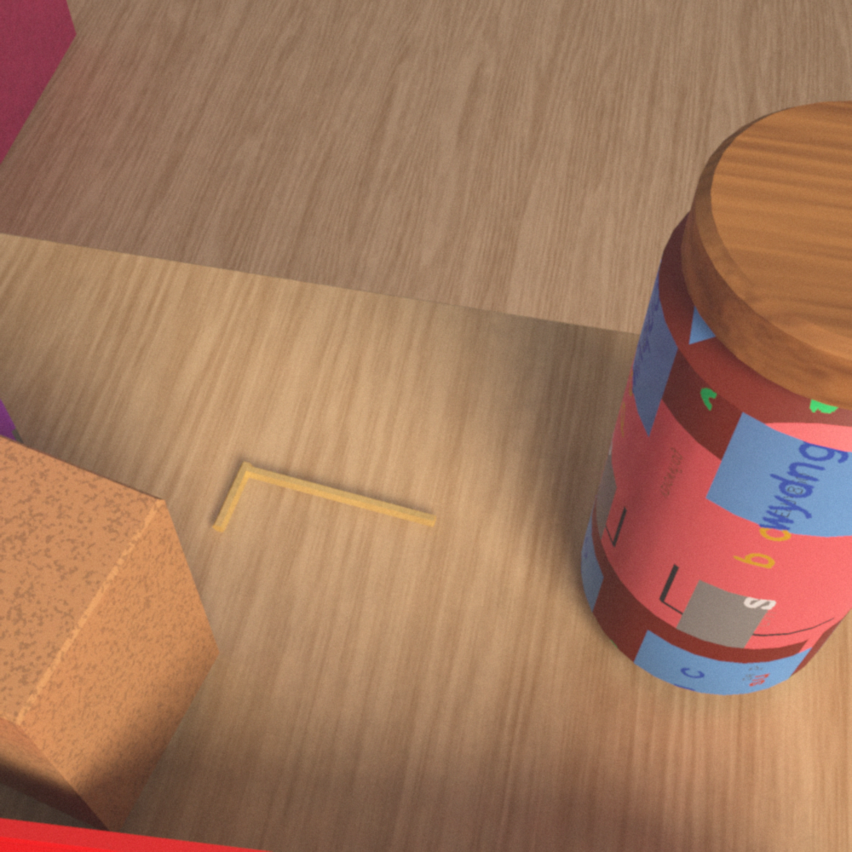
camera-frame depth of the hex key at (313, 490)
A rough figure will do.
Approx. 290 millimetres

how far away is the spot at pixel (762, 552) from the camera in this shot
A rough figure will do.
Approx. 202 millimetres

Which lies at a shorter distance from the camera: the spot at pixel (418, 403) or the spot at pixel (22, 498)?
The spot at pixel (22, 498)

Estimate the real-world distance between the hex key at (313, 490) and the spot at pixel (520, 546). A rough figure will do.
Approx. 55 millimetres

